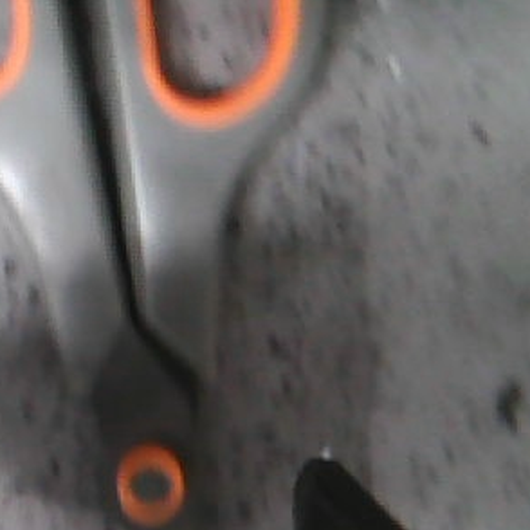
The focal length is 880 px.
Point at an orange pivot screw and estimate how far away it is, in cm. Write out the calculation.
Position in the image: (150, 475)
Endpoints: (150, 444), (150, 527)
Apparent size = 527 − 444 = 83 px
Actual size ≈ 1.4 cm
Depth = focal length × actual size / apparent size = 880 × 1.4 / 83 = 14.8 cm
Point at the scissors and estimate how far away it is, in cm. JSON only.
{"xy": [128, 258], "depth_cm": 13.4}
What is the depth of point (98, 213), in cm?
13.1
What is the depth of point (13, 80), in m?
0.126
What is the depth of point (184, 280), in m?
0.133
